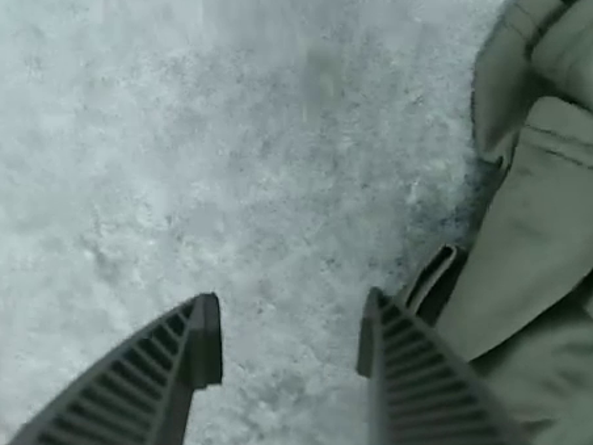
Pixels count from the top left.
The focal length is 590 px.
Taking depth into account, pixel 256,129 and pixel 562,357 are 144 millimeters apart.
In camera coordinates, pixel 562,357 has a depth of 221 millimeters.
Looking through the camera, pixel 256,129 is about 247 millimeters away.
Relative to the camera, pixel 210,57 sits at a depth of 247 millimeters.
